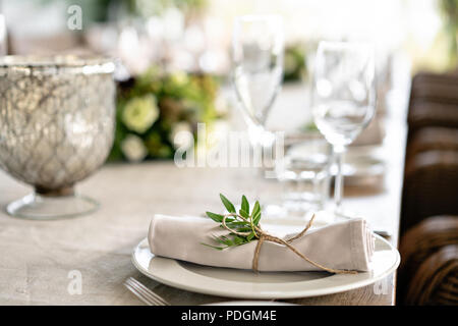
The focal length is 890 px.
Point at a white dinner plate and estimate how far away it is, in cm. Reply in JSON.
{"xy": [261, 280], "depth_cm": 86.0}
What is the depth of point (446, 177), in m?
1.604
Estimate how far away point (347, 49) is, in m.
1.084
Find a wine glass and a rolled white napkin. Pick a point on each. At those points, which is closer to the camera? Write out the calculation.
Wine glass: at (343, 98), depth ≈ 111.7 cm
Rolled white napkin: at (272, 256), depth ≈ 87.0 cm
Compare the depths: 87.0 < 111.7
Answer: rolled white napkin
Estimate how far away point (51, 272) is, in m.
0.928
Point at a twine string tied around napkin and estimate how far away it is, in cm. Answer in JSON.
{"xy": [278, 240], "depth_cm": 86.8}
